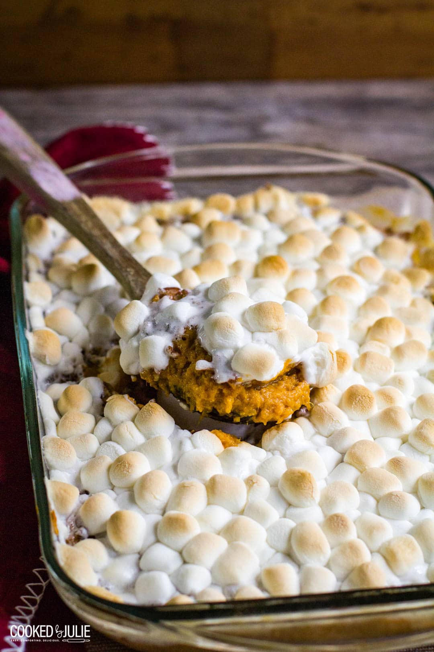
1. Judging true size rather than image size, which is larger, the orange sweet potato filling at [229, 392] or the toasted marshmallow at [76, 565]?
The orange sweet potato filling is the bigger object.
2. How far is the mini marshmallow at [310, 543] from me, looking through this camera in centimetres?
About 34.7 centimeters from the camera.
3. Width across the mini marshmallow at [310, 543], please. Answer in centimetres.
Maybe 1.2 centimeters.
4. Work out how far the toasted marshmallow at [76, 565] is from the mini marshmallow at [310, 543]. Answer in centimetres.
Best guess: 7.7 centimeters.
